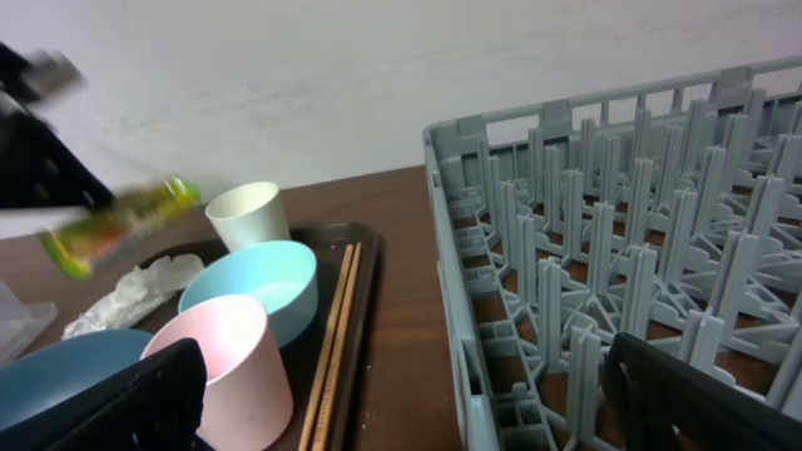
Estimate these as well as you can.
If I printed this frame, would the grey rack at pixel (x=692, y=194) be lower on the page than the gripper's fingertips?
No.

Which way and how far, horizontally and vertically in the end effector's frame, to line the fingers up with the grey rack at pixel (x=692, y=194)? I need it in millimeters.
Go 196 millimeters to the right and 23 millimeters down.

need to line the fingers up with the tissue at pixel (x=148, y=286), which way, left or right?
Hmm, left.

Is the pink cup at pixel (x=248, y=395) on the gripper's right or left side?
Left, no doubt.

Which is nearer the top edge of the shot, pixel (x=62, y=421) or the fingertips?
The fingertips are nearer the top of the shot than pixel (x=62, y=421).

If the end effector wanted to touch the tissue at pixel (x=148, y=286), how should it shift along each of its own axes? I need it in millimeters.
The fingertips will meet the tissue at pixel (x=148, y=286) after a gripper-frame move of 259 millimeters to the left, 161 millimeters down and 279 millimeters forward.

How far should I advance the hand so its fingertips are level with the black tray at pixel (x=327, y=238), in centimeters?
35.4 centimeters.

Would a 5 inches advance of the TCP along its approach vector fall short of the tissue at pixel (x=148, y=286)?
yes

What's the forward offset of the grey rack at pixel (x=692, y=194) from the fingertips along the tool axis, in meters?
About 0.183 meters.

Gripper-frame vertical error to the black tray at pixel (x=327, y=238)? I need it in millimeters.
It's 142 millimeters down in the gripper's frame.

